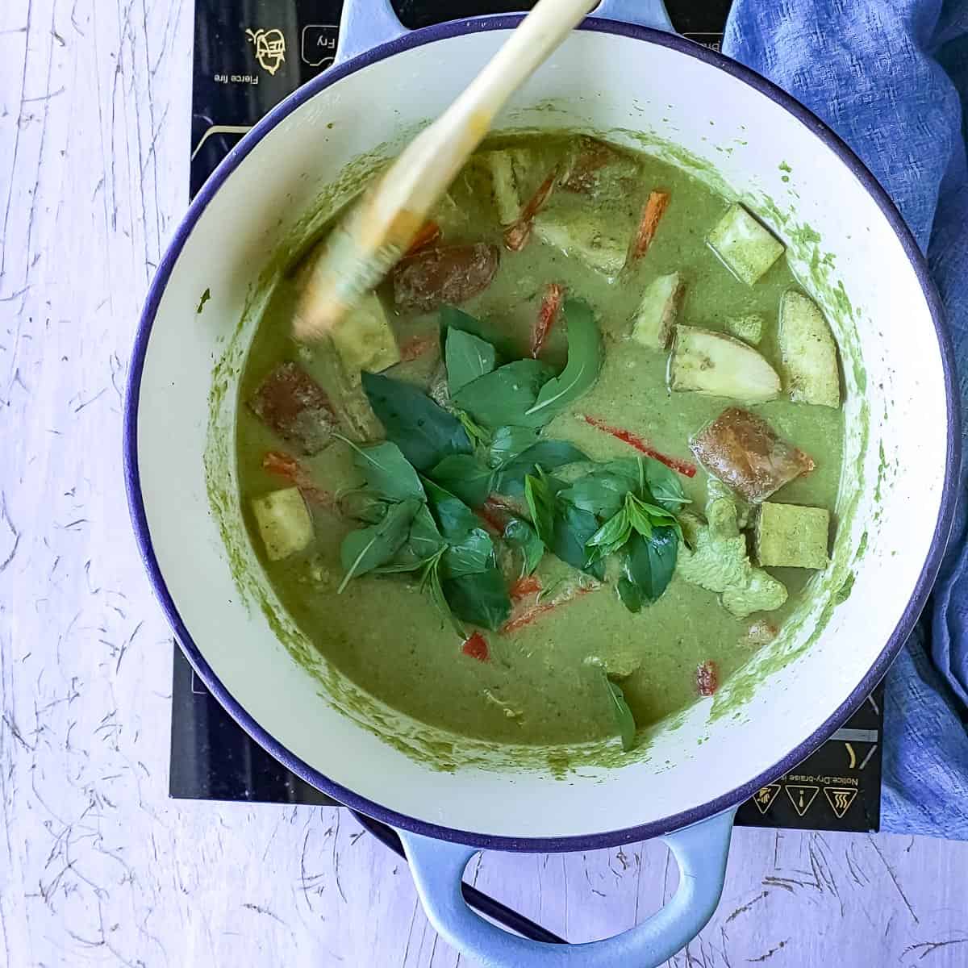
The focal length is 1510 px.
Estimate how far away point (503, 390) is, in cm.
49.9
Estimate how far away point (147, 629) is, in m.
0.538
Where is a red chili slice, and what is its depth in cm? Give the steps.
Location: (642, 446)
Endpoints: (582, 415), (695, 474)
Span in pixels = √((695 − 582)² + (474 − 415)²) = 127 px
Actual span ≈ 4.4 cm
Distance = focal length × actual span ÷ span in pixels = 1510 × 4.4 ÷ 127 = 52.3 cm
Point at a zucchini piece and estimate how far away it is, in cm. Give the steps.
Location: (807, 352)
Endpoints: (793, 289), (819, 406)
Span in pixels = √((819 − 793)² + (406 − 289)²) = 120 px
Actual span ≈ 4.2 cm
Distance = focal length × actual span ÷ span in pixels = 1510 × 4.2 ÷ 120 = 52.9 cm
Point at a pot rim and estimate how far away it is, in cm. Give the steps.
Location: (663, 822)
Endpoints: (129, 410), (953, 473)
Span in pixels = √((953 − 129)² + (473 − 410)²) = 826 px
Actual span ≈ 25.1 cm
Distance = focal length × actual span ÷ span in pixels = 1510 × 25.1 ÷ 826 = 45.9 cm
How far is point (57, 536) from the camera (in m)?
0.539
